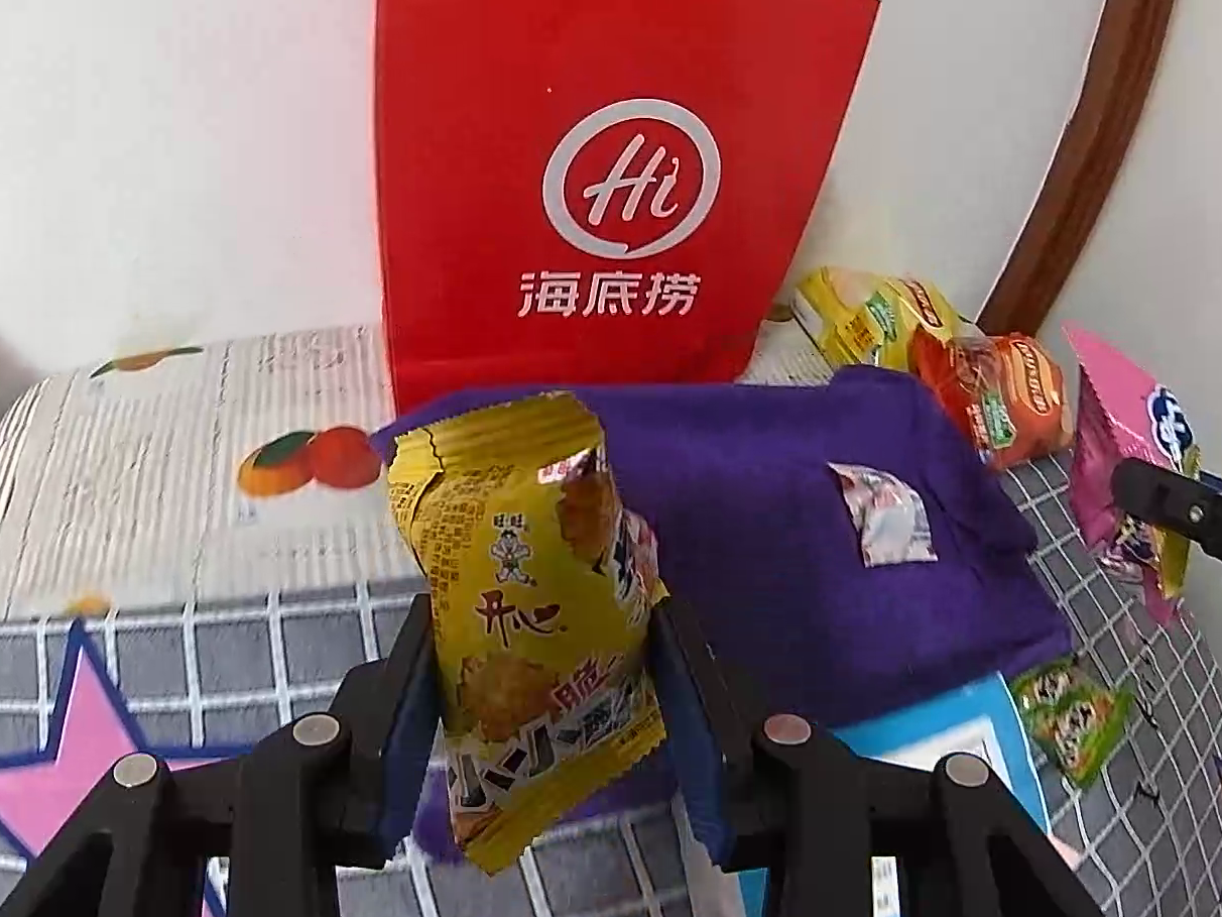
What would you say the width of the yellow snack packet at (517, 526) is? 3.6 centimeters or so.
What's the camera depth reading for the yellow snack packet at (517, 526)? 8.9 centimeters, roughly.
